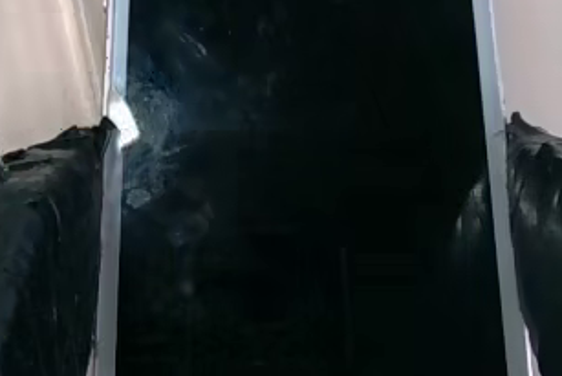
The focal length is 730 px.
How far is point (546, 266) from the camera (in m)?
0.08
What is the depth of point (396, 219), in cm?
9.5
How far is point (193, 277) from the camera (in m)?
0.09
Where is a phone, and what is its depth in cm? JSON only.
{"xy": [313, 375], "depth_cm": 8.9}
